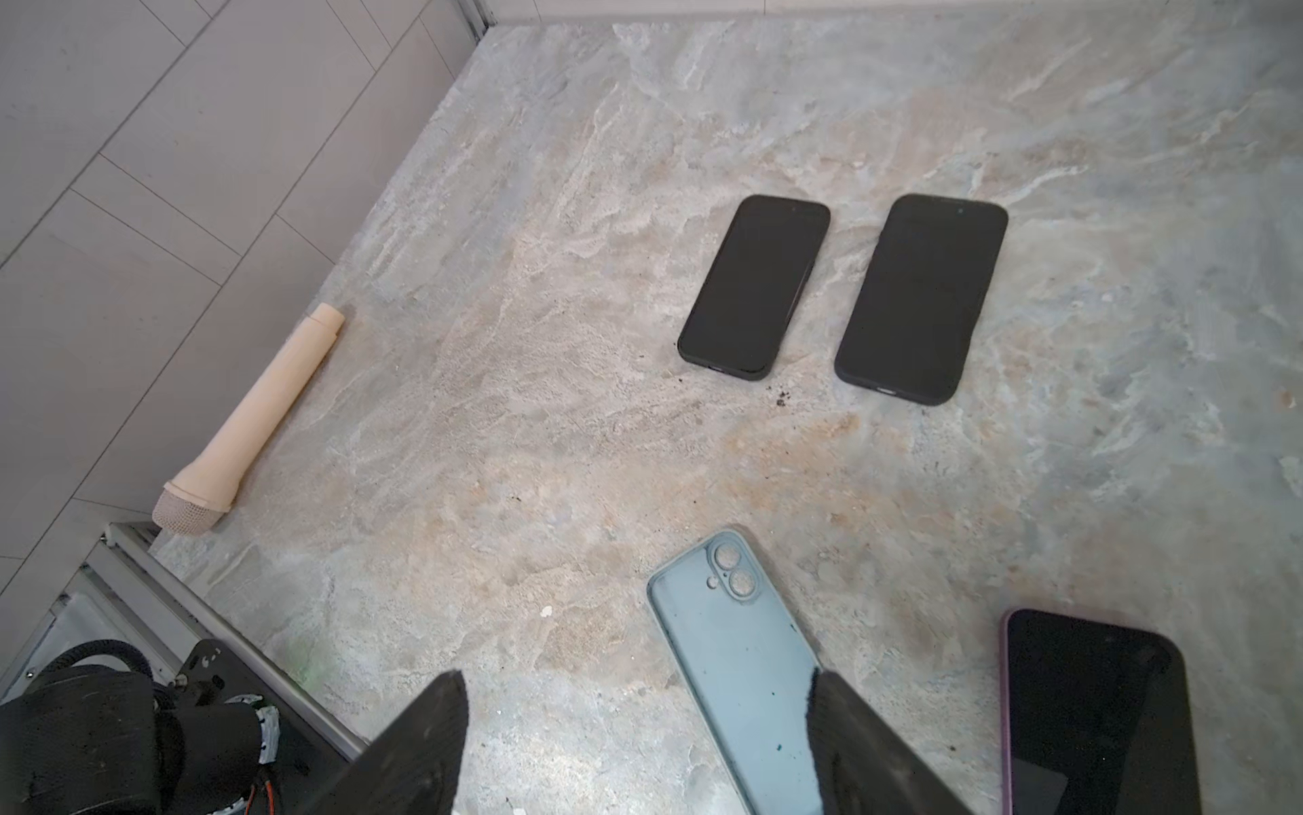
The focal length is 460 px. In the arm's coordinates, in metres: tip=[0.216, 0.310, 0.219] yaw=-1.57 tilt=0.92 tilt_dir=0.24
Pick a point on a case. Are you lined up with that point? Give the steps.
Case: at (742, 677)
Where the gripper would land if it went straight down: (726, 669)
Error right in the picture ≈ 0.009 m
Error up in the picture ≈ -0.004 m
Picture right, in the arm's axes = (cos(yaw), sin(yaw)) = (cos(-1.57), sin(-1.57)) = (0.001, -1.000)
Picture up, in the arm's axes = (-sin(yaw), cos(yaw)) = (1.000, 0.001)
Move = error right * picture right + error up * picture up = 0.009 * (0.001, -1.000) + (-0.004) * (1.000, 0.001) = (-0.004, -0.009) m
Goal = tip + move = (0.216, 0.310) + (-0.004, -0.009) = (0.212, 0.301) m
Length of the move = sqrt((-0.004)^2 + (-0.009)^2) = 0.010 m
Lined up (within 0.02 m)? 0.010 < 0.02, so yes
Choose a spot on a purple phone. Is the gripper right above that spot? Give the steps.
Purple phone: at (1101, 712)
Where the gripper would land if it went straight down: (726, 669)
Error right in the picture ≈ 0.180 m
Error up in the picture ≈ -0.017 m
Picture right, in the arm's axes = (cos(yaw), sin(yaw)) = (cos(-1.57), sin(-1.57)) = (0.001, -1.000)
Picture up, in the arm's axes = (-sin(yaw), cos(yaw)) = (1.000, 0.001)
Move = error right * picture right + error up * picture up = 0.180 * (0.001, -1.000) + (-0.017) * (1.000, 0.001) = (-0.017, -0.180) m
Goal = tip + move = (0.216, 0.310) + (-0.017, -0.180) = (0.199, 0.130) m
Length of the move = sqrt((-0.017)^2 + (-0.180)^2) = 0.181 m
Lined up (within 0.02 m)? 0.181 >= 0.02, so no
